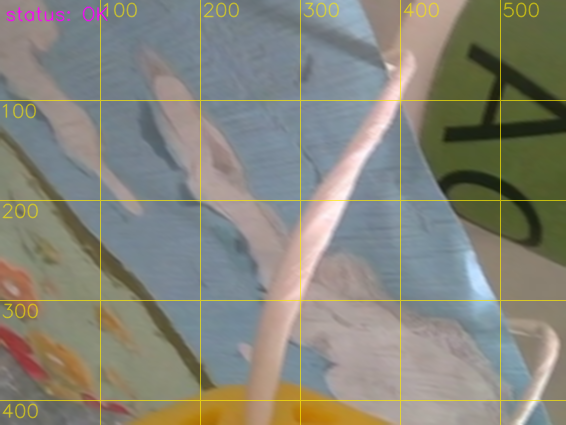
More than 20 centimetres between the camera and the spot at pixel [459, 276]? No
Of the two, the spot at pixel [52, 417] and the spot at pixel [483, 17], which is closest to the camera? spot at pixel [483, 17]
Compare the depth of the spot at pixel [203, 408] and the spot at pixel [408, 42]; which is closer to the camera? spot at pixel [203, 408]
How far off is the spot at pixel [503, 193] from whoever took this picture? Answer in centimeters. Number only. 16
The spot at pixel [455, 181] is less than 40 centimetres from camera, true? Yes
